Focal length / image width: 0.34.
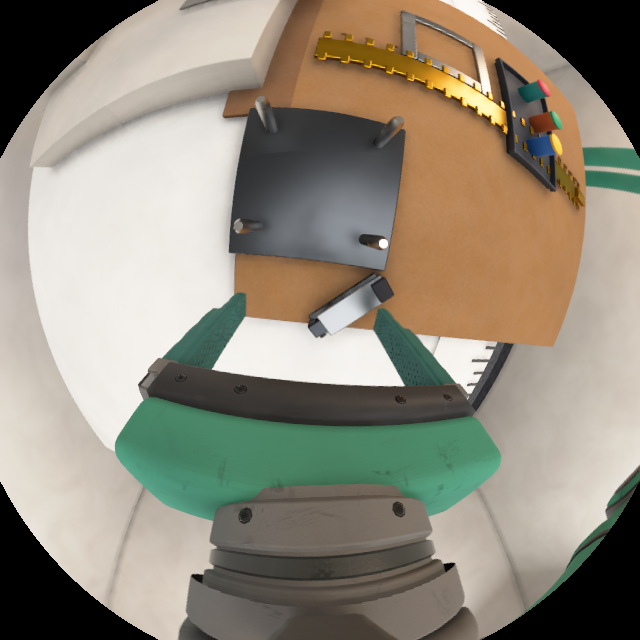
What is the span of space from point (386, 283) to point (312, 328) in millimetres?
94

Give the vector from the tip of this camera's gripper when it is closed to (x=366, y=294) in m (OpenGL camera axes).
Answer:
(0.057, 0.019, -0.015)

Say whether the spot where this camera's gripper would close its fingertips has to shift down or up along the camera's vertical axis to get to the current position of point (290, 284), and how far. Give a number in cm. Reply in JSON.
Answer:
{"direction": "up", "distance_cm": 3.1}

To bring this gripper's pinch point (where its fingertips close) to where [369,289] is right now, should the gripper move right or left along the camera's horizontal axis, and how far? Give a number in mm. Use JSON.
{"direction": "right", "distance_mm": 60}

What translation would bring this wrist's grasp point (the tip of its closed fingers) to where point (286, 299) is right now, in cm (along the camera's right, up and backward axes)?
(-3.0, 1.5, -3.1)

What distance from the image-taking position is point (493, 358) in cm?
128.0

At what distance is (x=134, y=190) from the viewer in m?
0.173

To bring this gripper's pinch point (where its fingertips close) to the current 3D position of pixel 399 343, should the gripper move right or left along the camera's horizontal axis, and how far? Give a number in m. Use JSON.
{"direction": "right", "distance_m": 0.068}

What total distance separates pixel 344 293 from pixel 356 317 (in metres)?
0.029

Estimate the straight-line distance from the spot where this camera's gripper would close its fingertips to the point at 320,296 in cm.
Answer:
3.8

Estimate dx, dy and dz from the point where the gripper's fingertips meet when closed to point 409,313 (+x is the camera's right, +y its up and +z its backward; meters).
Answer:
(0.119, 0.000, -0.046)

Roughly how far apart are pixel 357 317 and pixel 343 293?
0.031 meters

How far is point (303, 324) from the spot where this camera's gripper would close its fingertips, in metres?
0.059

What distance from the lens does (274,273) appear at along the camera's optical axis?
22.7 centimetres

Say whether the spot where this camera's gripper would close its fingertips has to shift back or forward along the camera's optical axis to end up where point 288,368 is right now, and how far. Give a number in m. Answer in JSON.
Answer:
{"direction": "forward", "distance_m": 0.081}

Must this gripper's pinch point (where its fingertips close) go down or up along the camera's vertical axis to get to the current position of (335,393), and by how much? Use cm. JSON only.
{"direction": "down", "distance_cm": 3.4}

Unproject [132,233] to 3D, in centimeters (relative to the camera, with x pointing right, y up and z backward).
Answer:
(-25.4, 11.7, -19.7)

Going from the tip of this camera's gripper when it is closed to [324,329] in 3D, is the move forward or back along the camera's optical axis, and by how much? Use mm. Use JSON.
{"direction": "forward", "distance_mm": 32}

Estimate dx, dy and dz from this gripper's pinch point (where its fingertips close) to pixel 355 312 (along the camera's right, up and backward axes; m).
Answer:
(0.046, 0.000, -0.023)

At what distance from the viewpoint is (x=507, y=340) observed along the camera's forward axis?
0.936ft
